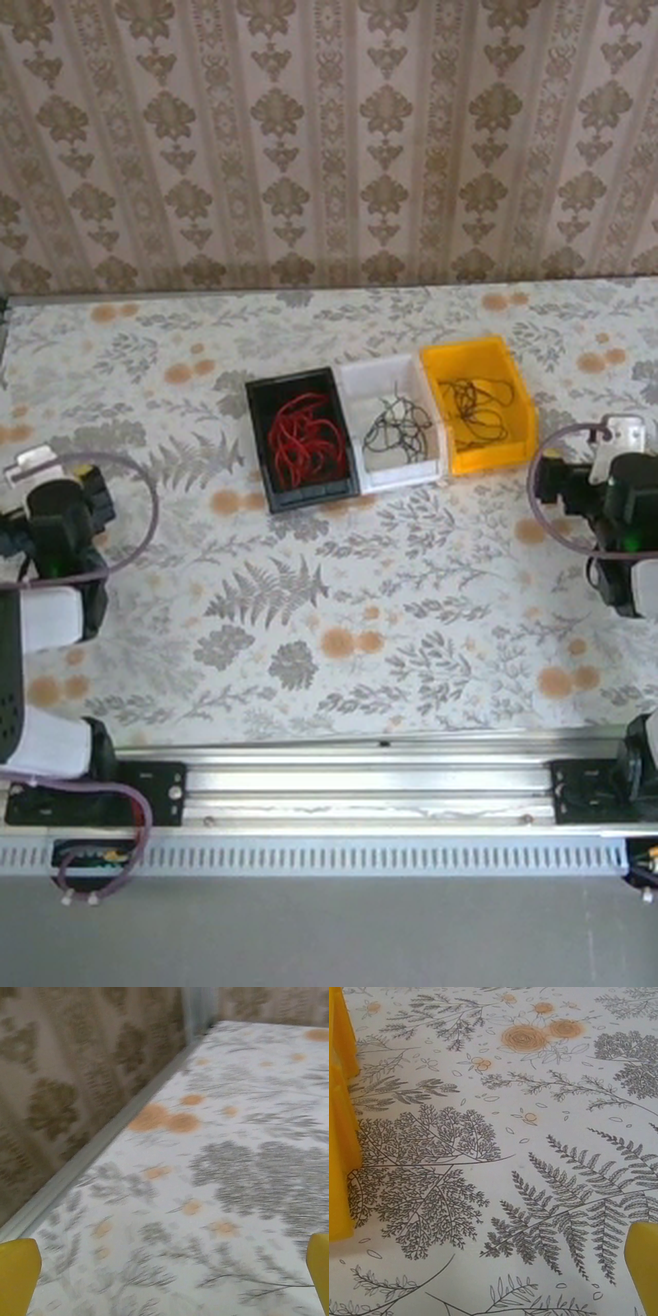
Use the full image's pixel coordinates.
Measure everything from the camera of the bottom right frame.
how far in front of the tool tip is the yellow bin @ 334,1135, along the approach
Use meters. around 0.054 meters
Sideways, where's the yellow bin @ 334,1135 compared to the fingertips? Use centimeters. 5.7 centimeters left
